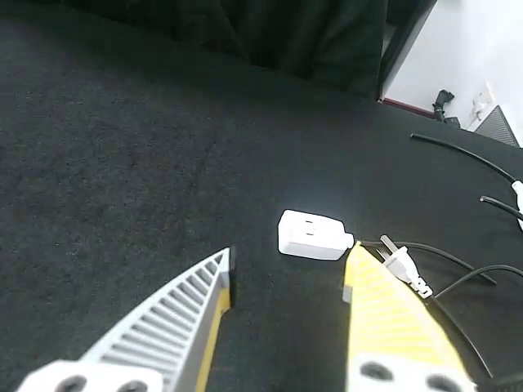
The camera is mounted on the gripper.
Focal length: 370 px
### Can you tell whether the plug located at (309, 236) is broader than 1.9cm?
Yes

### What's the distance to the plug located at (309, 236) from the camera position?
~27.0cm

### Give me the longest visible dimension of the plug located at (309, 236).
~5.9cm

